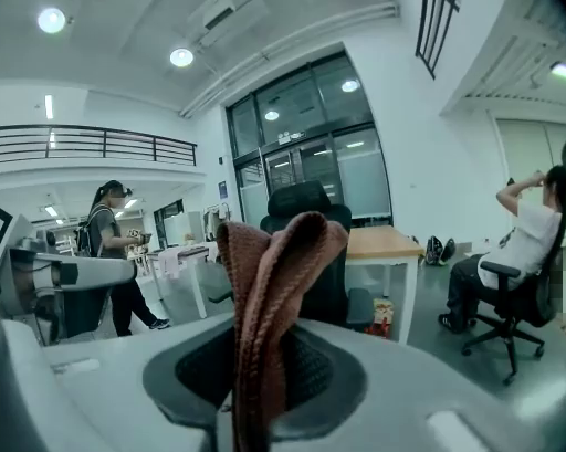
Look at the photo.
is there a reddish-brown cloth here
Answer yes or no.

Yes

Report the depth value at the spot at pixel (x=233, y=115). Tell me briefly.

Depth: 13.8 feet.

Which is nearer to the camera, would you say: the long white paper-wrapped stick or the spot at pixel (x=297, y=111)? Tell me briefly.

No long white paper-wrapped stick in view, so I can't say.

